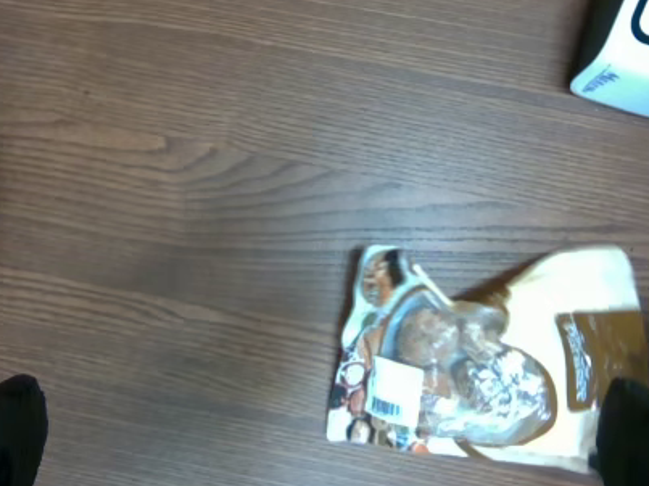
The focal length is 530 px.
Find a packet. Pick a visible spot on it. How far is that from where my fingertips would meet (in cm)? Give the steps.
Where the fingertips would meet: at (310, 407), depth ≈ 9.5 cm
Packet: at (475, 378), depth ≈ 39.8 cm
Ahead = object depth - fingertip depth = 39.8 - 9.5 = 30.3 cm
Right of the fingertips ≈ 12.3 cm
Down from the fingertips ≈ 8.5 cm
Straight-line distance = sqrt(ahead^2 + right^2 + down^2) = sqrt(30.3^2 + 12.3^2 + 8.5^2) = 33.8 cm
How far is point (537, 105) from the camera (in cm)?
42.0
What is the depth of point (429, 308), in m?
0.41
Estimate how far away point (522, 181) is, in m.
0.42
